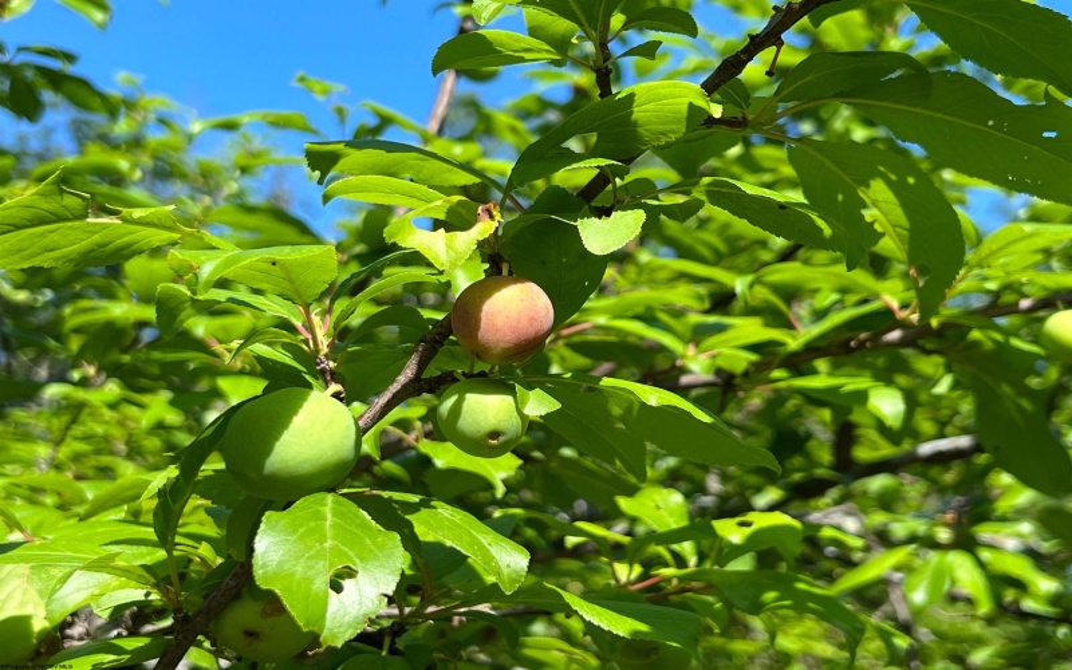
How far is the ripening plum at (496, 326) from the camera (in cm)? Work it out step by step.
Opposite edges: (450, 319), (554, 319)
True span ≈ 2.4 cm
Apparent span = 554 - 450 = 104 px
Focal length ≈ 1090 px
Distance = focal length * true span / apparent span = 1090 * 2.4 / 104 = 25.2 cm
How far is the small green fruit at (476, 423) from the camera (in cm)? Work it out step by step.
Opposite edges: (436, 420), (528, 420)
True span ≈ 2.2 cm
Apparent span = 528 - 436 = 92 px
Distance = focal length * true span / apparent span = 1090 * 2.2 / 92 = 26.1 cm
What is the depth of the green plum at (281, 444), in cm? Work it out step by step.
Opposite edges: (218, 446), (360, 446)
True span ≈ 3.2 cm
Apparent span = 360 - 218 = 142 px
Distance = focal length * true span / apparent span = 1090 * 3.2 / 142 = 24.6 cm
